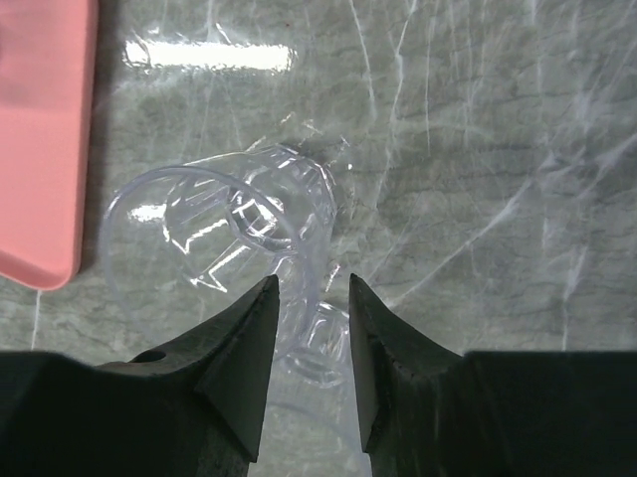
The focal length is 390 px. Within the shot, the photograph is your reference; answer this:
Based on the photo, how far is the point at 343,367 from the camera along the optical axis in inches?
10.18

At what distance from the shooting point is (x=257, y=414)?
0.109 m

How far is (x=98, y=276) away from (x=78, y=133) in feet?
0.343

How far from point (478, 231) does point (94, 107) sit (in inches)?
8.79

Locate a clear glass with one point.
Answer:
(214, 234)

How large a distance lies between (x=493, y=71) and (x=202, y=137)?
15.0 centimetres

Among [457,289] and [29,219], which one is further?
[29,219]

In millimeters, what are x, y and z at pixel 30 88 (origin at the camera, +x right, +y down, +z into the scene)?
(-168, -84, 220)

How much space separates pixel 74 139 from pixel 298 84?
0.139 m

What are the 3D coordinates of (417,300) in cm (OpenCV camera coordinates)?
(5.3, 3.7, 22.8)

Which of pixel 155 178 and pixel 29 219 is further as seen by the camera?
pixel 29 219

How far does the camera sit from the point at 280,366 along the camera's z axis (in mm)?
270

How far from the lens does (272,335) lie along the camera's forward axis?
134mm

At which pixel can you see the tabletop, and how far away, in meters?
[498, 149], 0.186 meters

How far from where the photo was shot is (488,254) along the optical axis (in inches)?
8.19

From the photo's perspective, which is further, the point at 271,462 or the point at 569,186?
the point at 271,462

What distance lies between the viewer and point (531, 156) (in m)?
0.185

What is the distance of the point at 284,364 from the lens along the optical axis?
0.879 feet

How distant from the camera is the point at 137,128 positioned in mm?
220
